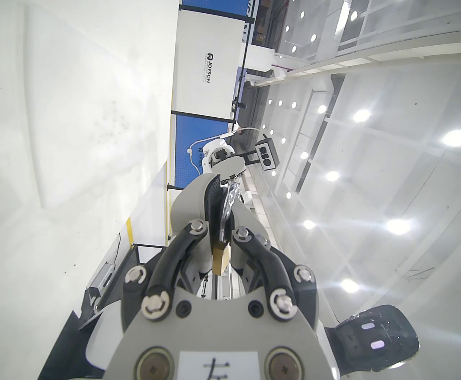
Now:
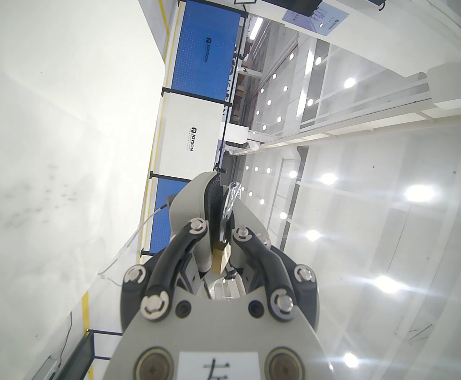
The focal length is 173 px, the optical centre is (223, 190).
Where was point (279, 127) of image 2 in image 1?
[312, 49]
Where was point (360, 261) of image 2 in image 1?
[377, 204]
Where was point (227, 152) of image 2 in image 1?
[247, 82]
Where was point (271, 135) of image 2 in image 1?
[301, 59]
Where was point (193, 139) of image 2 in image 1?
[210, 68]
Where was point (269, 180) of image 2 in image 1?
[294, 115]
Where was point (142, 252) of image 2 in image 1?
[168, 186]
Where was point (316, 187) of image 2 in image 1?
[345, 125]
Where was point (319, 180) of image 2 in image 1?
[350, 117]
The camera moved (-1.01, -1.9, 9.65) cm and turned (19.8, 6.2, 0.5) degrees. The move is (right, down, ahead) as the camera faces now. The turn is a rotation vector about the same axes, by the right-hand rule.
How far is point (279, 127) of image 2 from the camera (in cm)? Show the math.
In image 1: (312, 49)
Lens distortion: too large to triangulate
Estimated depth ≈ 1112.0 cm
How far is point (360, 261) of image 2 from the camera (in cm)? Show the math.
In image 1: (377, 204)
Lens distortion: too large to triangulate
Estimated depth ≈ 660.8 cm
